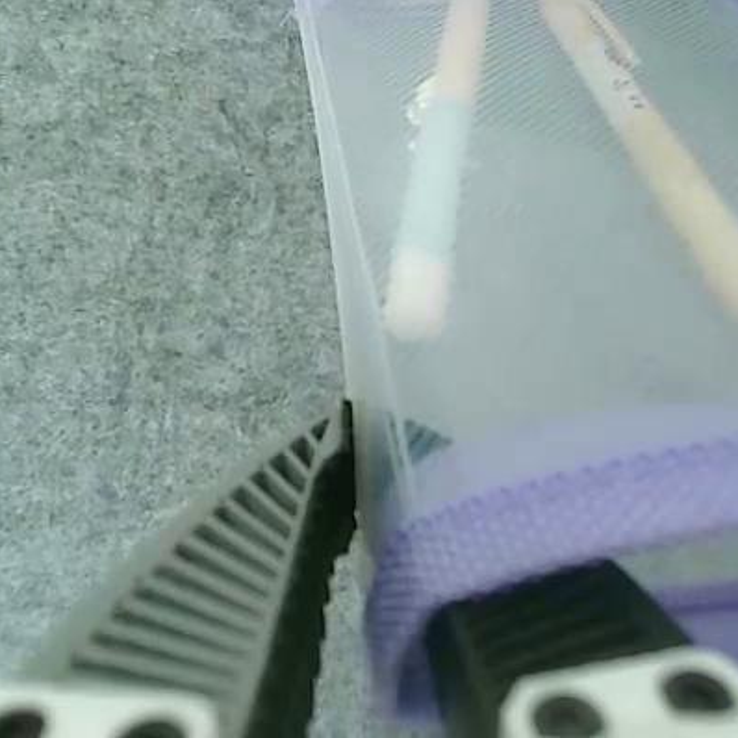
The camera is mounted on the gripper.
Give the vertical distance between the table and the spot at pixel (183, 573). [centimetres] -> 16.9 centimeters.
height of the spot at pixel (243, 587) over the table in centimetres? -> 17.2 centimeters.
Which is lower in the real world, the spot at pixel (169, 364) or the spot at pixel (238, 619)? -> The spot at pixel (169, 364).
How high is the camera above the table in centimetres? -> 26.0 centimeters.
